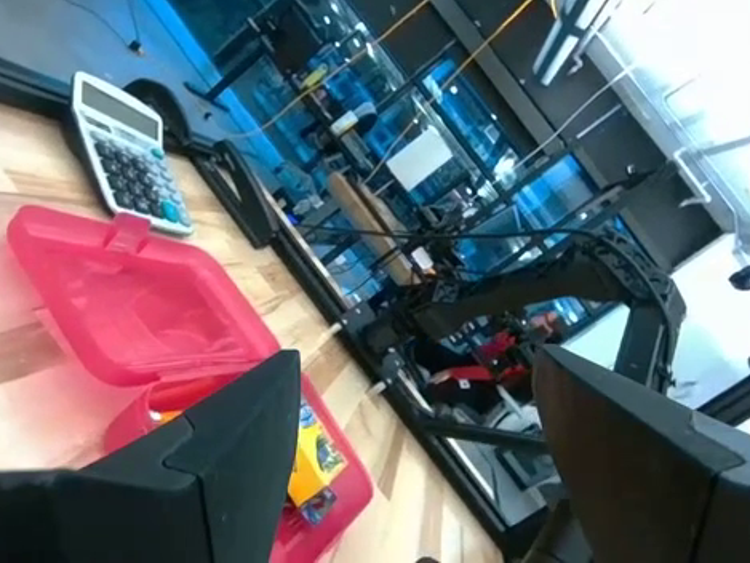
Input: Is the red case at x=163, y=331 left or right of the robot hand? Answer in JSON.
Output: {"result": "left"}
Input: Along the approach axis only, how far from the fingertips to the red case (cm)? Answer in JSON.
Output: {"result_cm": 26.8}
